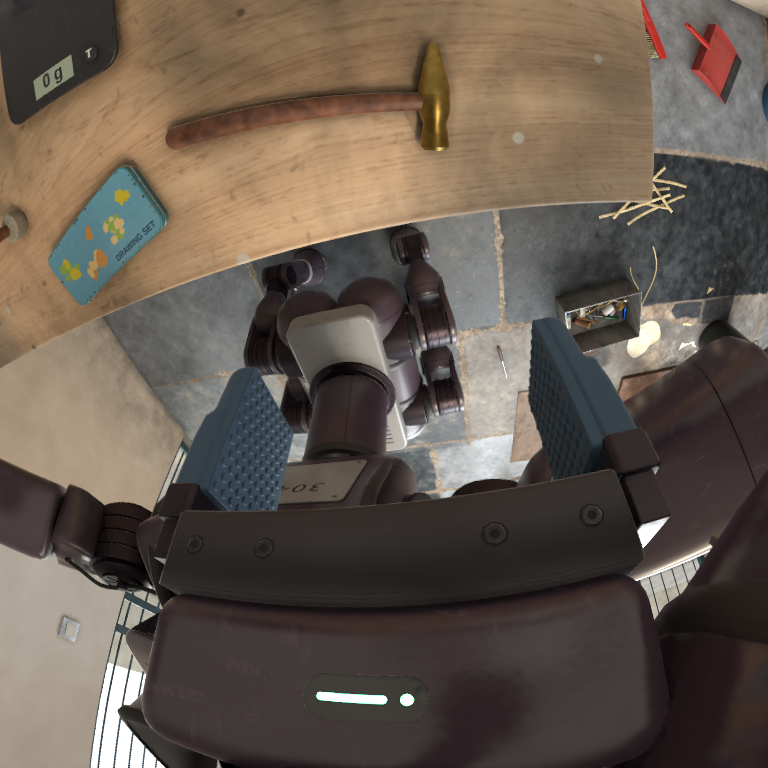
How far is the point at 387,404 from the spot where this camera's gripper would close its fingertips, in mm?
696

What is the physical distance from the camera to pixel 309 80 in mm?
219

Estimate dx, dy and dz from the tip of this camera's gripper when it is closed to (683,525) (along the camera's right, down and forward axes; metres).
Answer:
(0.173, 0.084, 0.027)

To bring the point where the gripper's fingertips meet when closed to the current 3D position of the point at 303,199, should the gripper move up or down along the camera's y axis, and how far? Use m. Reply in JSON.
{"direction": "up", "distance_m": 0.160}

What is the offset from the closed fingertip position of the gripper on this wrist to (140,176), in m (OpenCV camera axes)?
(-0.231, -0.192, 0.122)

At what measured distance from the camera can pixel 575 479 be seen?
61 millimetres

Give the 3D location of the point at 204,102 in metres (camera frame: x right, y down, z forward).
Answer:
(-0.151, -0.237, 0.223)

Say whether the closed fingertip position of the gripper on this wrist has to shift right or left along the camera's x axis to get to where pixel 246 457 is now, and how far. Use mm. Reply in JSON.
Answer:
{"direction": "left", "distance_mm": 48}

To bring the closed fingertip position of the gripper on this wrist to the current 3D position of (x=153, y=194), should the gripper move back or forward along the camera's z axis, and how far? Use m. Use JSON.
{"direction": "forward", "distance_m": 0.137}

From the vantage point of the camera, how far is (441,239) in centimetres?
117.5

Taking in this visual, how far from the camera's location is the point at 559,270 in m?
1.224

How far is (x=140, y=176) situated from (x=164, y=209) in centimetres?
4.3

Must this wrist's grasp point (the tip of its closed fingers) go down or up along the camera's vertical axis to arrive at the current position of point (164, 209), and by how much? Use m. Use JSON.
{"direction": "up", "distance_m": 0.164}

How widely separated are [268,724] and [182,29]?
0.400 m

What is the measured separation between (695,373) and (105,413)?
6.125 ft

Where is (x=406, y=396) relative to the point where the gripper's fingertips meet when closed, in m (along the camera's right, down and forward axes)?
(0.050, 0.031, 0.771)

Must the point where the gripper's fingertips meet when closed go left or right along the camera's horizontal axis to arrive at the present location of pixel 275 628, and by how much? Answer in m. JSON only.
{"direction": "left", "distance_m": 0.023}

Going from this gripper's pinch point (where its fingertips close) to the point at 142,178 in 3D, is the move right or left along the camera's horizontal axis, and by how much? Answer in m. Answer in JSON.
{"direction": "left", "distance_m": 0.229}

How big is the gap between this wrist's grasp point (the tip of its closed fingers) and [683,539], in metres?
0.202

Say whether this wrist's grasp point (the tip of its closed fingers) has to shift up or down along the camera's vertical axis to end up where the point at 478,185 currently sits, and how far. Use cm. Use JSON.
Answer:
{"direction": "up", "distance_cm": 16.9}
